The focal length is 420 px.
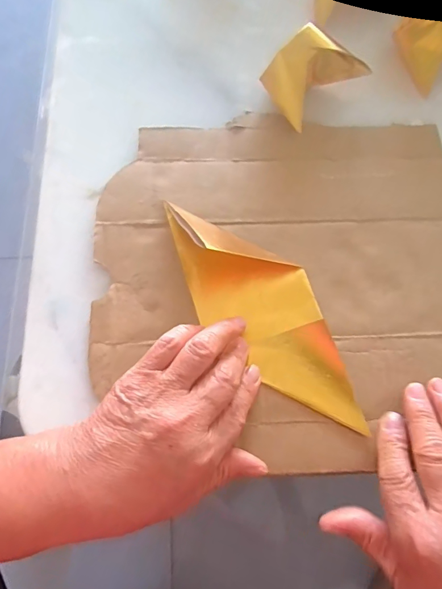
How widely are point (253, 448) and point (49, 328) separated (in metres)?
0.171

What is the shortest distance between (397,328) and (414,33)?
0.255 m

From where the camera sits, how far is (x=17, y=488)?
0.708 ft

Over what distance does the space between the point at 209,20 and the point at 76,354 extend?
1.107 ft

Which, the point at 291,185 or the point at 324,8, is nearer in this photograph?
the point at 291,185

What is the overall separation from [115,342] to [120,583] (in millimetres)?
584

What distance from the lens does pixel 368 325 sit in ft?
1.011

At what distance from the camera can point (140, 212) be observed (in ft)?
1.096

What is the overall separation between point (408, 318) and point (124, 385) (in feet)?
0.682

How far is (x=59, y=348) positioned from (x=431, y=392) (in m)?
0.263

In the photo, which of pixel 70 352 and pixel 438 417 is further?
pixel 70 352

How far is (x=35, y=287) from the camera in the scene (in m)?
0.320

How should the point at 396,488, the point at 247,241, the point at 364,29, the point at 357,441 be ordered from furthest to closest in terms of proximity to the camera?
the point at 364,29
the point at 247,241
the point at 357,441
the point at 396,488

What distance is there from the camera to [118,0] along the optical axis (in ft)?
1.334

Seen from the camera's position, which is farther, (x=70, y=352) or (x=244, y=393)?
(x=70, y=352)

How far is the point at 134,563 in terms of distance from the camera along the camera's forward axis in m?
0.694

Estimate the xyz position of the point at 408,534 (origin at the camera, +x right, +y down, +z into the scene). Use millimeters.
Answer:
(102, 131, 229)

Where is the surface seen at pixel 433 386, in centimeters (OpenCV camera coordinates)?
(14.5, 6.2, 28.6)

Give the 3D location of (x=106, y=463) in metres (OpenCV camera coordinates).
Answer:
(-0.062, 0.091, 0.226)

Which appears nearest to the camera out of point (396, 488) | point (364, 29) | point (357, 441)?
point (396, 488)

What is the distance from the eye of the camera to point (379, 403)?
0.291 meters

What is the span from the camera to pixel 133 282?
1.035 feet

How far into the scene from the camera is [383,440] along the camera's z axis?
276 mm
